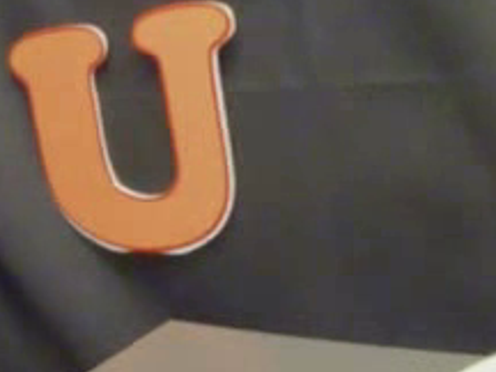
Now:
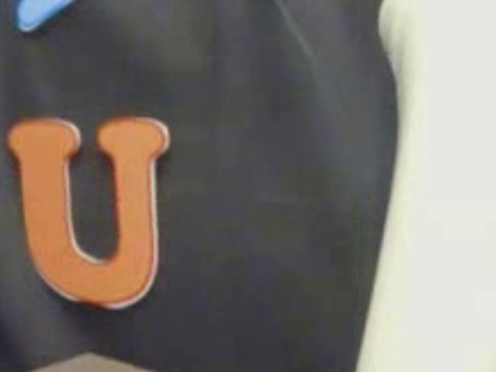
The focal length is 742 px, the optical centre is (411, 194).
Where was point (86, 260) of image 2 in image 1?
[134, 198]
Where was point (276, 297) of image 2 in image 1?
[410, 208]
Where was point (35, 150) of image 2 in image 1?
[48, 67]
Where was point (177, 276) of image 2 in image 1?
[265, 199]
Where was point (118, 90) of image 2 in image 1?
out of view
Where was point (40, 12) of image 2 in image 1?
out of view
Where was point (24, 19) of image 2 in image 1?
out of view
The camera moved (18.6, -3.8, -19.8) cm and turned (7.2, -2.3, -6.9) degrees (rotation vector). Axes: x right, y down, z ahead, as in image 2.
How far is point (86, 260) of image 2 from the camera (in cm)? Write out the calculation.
In image 1: (134, 198)
Lens distortion: too large to triangulate
Estimated depth ≈ 96.7 cm
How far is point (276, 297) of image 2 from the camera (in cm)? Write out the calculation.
In image 1: (410, 208)
Lens distortion: too large to triangulate
Estimated depth ≈ 88.2 cm
